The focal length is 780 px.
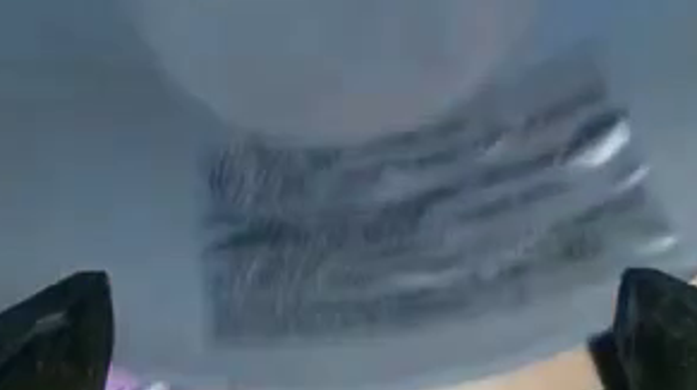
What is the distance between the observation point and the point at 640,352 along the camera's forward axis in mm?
108

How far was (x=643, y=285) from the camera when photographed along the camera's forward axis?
0.11 meters

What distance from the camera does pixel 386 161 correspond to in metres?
0.14

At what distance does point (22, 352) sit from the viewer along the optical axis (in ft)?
0.26

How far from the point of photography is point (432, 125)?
14.3 cm
